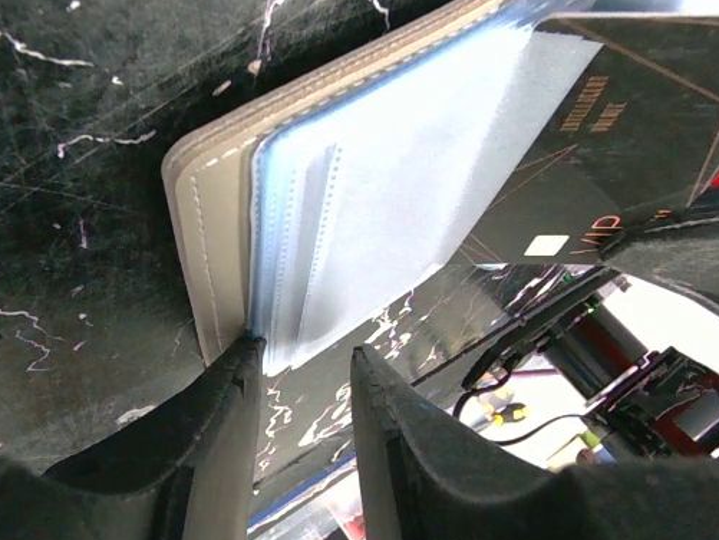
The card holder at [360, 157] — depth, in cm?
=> 9.7 centimetres.
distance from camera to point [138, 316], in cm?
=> 11.2 centimetres.
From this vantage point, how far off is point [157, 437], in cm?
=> 8.3 centimetres.
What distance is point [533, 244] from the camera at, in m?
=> 0.164 metres.
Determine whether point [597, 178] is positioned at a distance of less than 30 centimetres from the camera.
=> Yes.
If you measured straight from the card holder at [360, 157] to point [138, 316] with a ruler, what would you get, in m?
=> 0.051 metres.
